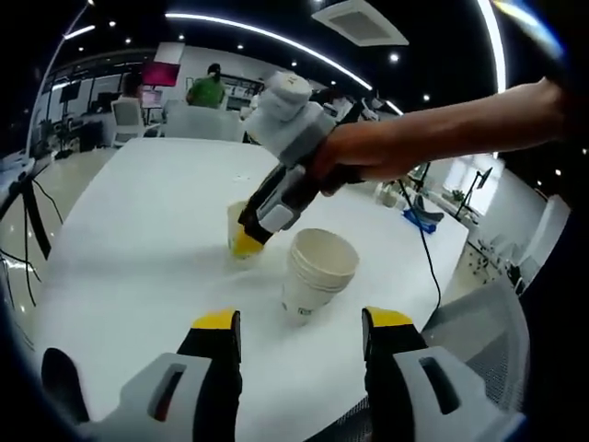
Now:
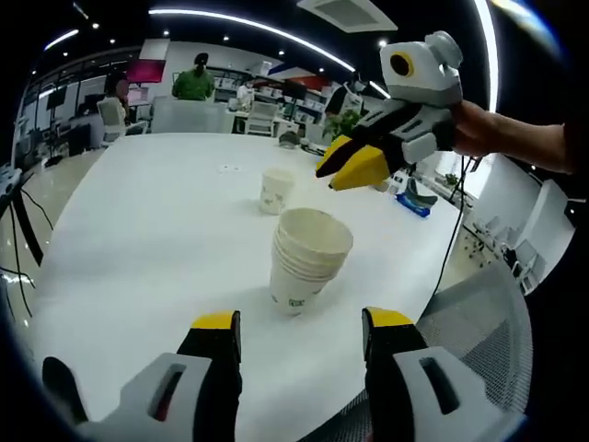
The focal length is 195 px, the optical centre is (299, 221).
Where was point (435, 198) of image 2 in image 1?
[442, 215]
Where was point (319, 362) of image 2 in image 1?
[324, 369]
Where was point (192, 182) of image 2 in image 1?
[205, 189]
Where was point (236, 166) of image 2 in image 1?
[248, 175]
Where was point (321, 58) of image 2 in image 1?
[333, 71]
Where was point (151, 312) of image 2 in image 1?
[160, 313]
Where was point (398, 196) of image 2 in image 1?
[405, 212]
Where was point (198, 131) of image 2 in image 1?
[210, 138]
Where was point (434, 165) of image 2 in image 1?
[442, 181]
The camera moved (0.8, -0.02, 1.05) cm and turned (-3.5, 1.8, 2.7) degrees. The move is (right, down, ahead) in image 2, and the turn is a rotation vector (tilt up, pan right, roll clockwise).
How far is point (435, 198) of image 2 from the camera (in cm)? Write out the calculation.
Match in image 1: (442, 215)
Lens distortion: too large to triangulate
Depth by eye ~ 69.8 cm
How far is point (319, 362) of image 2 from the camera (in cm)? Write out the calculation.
Match in image 1: (324, 369)
Lens distortion: too large to triangulate
Depth by eye ~ 17.8 cm
